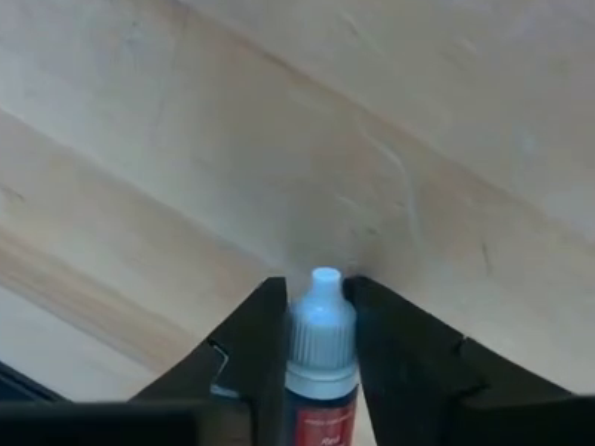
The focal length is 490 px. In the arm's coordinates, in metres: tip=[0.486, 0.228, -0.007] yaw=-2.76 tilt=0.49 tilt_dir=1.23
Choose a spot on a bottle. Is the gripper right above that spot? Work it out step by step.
Bottle: at (321, 365)
Spot straight below the gripper: (329, 305)
Error right in the picture ≈ 0.004 m
Error up in the picture ≈ 0.004 m
Picture right, in the arm's axes = (cos(yaw), sin(yaw)) = (cos(-2.76), sin(-2.76)) = (-0.928, -0.372)
Picture up, in the arm's axes = (-sin(yaw), cos(yaw)) = (0.372, -0.928)
Move = error right × picture right + error up × picture up = 0.004 × (-0.928, -0.372) + 0.004 × (0.372, -0.928) = (-0.002, -0.005) m
Target = tip + move = (0.486, 0.228) + (-0.002, -0.005) = (0.484, 0.223) m
Length of the move = √((-0.002)² + (-0.005)²) = 0.005 m
Lined up (within 0.02 m)? 0.005 < 0.02, so yes
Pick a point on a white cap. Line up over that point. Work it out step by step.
White cap: at (324, 313)
Spot straight below the gripper: (329, 305)
Error right in the picture ≈ 0.002 m
Error up in the picture ≈ 0.012 m
Picture right, in the arm's axes = (cos(yaw), sin(yaw)) = (cos(-2.76), sin(-2.76)) = (-0.928, -0.372)
Picture up, in the arm's axes = (-sin(yaw), cos(yaw)) = (0.372, -0.928)
Move = error right × picture right + error up × picture up = 0.002 × (-0.928, -0.372) + 0.012 × (0.372, -0.928) = (0.003, -0.012) m
Target = tip + move = (0.486, 0.228) + (0.003, -0.012) = (0.489, 0.216) m
Length of the move = √(0.003² + (-0.012)²) = 0.012 m
Lined up before the move (within 0.02 m)? 0.012 < 0.02, so yes
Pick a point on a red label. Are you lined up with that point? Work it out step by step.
Red label: at (324, 424)
Spot straight below the gripper: (329, 305)
Error right in the picture ≈ 0.006 m
Error up in the picture ≈ -0.007 m
Picture right, in the arm's axes = (cos(yaw), sin(yaw)) = (cos(-2.76), sin(-2.76)) = (-0.928, -0.372)
Picture up, in the arm's axes = (-sin(yaw), cos(yaw)) = (0.372, -0.928)
Move = error right × picture right + error up × picture up = 0.006 × (-0.928, -0.372) + (-0.007) × (0.372, -0.928) = (-0.008, 0.004) m
Target = tip + move = (0.486, 0.228) + (-0.008, 0.004) = (0.478, 0.232) m
Length of the move = √((-0.008)² + 0.004²) = 0.009 m
Lined up (within 0.02 m)? 0.009 < 0.02, so yes
